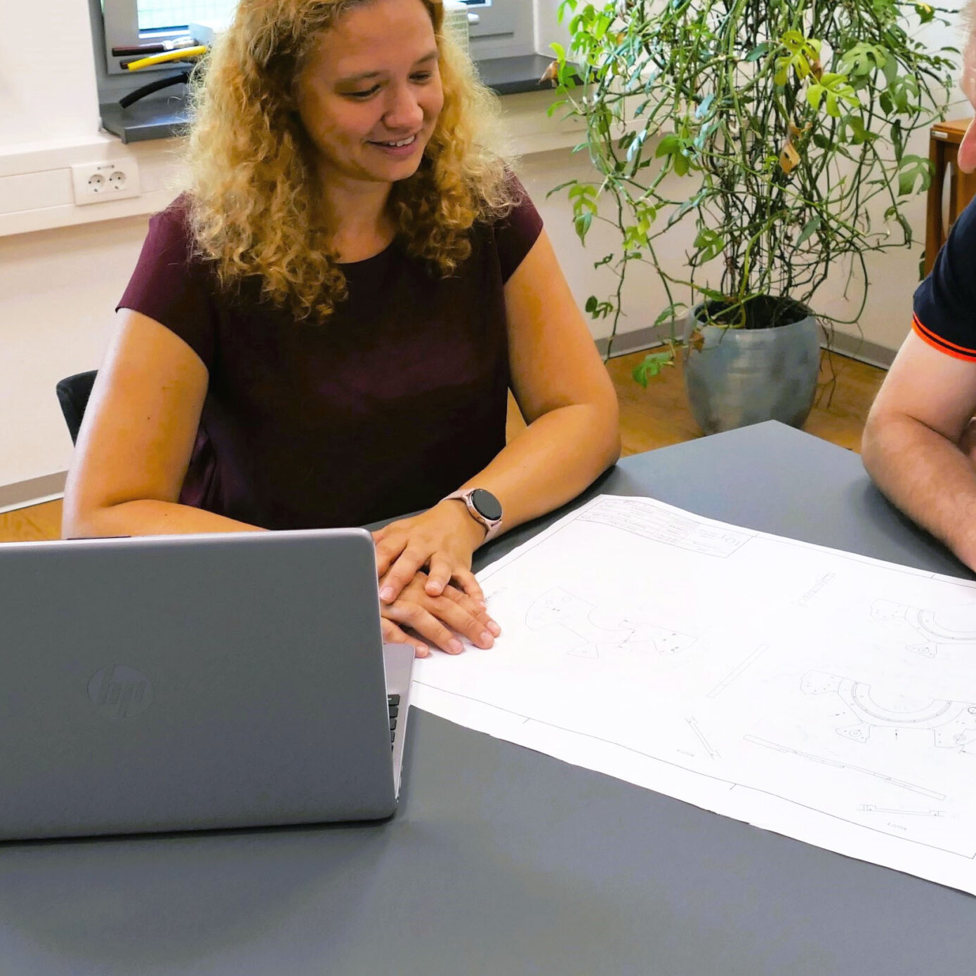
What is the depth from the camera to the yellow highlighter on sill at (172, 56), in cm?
321.5
